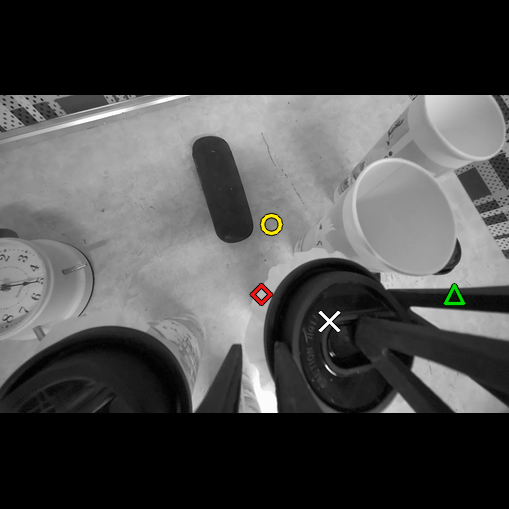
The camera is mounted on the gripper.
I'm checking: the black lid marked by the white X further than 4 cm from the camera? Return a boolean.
true
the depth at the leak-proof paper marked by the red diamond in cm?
around 11.8 cm
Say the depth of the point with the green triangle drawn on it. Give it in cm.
around 9.8 cm
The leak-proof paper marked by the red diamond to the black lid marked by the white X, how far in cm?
around 4.3 cm
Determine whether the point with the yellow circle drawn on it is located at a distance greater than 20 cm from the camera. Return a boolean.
true
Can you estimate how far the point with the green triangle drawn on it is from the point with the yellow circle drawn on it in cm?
around 22.9 cm
